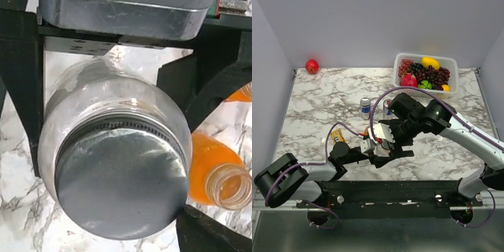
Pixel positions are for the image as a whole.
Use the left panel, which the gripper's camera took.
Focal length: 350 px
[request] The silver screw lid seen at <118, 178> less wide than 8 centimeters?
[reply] yes
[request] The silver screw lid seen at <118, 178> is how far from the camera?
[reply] 0.138 meters
